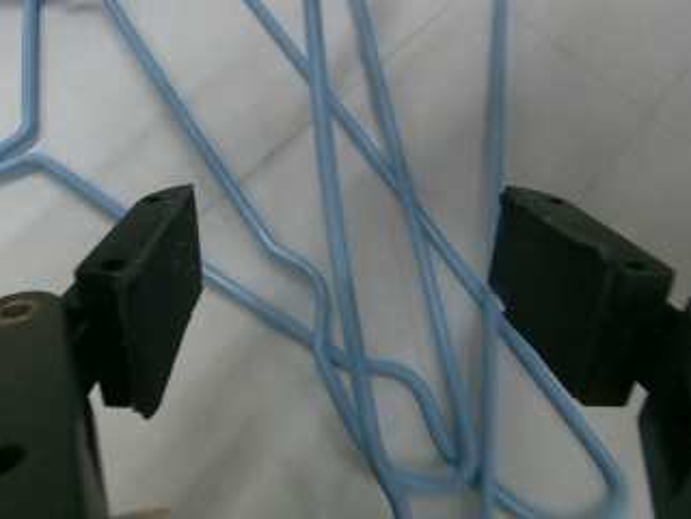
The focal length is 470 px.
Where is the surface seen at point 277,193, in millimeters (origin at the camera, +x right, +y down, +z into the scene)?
(-24, -23, 163)

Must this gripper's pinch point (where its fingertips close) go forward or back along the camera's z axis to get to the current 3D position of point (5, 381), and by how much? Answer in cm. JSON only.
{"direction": "back", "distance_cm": 5.2}

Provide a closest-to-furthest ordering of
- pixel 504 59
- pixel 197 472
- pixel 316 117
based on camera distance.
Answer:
pixel 197 472, pixel 316 117, pixel 504 59

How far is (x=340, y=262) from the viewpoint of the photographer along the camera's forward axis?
158mm

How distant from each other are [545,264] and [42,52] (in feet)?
0.62

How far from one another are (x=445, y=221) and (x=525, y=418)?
69 mm

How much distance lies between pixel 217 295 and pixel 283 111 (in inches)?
2.91

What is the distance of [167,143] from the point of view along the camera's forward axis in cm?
16.4

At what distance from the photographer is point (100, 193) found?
15.3 centimetres

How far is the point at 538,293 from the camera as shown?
3.77 inches

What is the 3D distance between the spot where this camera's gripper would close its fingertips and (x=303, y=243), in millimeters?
53

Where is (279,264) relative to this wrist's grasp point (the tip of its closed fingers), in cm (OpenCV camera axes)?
(-2.0, 0.6, 4.7)

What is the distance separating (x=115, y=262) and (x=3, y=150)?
119mm

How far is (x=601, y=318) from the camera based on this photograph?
0.262 ft

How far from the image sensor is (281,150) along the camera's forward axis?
0.555 ft

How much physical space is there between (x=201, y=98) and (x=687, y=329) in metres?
0.16

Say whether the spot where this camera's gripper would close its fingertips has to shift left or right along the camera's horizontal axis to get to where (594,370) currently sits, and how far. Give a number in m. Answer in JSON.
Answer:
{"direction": "right", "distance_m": 0.045}

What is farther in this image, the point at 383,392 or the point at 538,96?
the point at 538,96

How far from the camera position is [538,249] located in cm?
9.6

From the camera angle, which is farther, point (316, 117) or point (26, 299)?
point (316, 117)

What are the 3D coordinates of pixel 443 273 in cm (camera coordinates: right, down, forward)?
(3.3, 0.5, 16.2)

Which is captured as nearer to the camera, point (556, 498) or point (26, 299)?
point (26, 299)

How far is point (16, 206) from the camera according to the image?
15.0 cm

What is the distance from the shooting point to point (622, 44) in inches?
8.13

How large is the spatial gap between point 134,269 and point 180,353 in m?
0.08

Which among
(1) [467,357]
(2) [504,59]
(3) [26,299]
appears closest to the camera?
(3) [26,299]

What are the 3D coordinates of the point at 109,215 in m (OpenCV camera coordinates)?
(-0.080, -0.015, 0.153)
